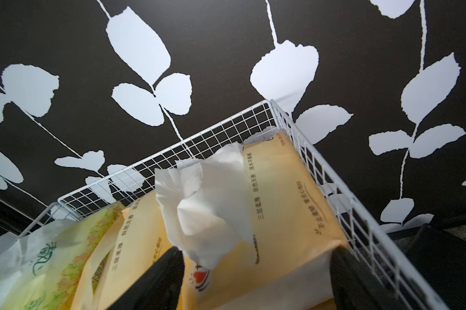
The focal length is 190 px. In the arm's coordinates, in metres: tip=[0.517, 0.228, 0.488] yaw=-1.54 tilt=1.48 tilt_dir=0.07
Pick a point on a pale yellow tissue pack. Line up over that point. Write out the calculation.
Pale yellow tissue pack: at (46, 284)
Spot straight below the gripper: (260, 260)
Offset right in the image ~ -0.169 m
Offset up in the image ~ 0.013 m, after correcting for the viewing angle (in raw pixels, the point is below the landing spot)
Image right, in the arm's axes = (cos(yaw), sin(yaw)) = (cos(-1.54), sin(-1.54)) = (0.031, -1.000)
Image up, in the arm's axes = (-sin(yaw), cos(yaw)) = (1.000, 0.031)
Move = offset right * image right + offset up * image up = -0.169 * (0.031, -1.000) + 0.013 * (1.000, 0.031) = (0.008, 0.169) m
Goal = tip + move = (0.517, 0.228) + (0.008, 0.169) = (0.525, 0.397) m
Length of the move = sqrt(0.008**2 + 0.169**2) = 0.169 m
Lined up before moving (within 0.02 m)? 0.169 >= 0.02, so no
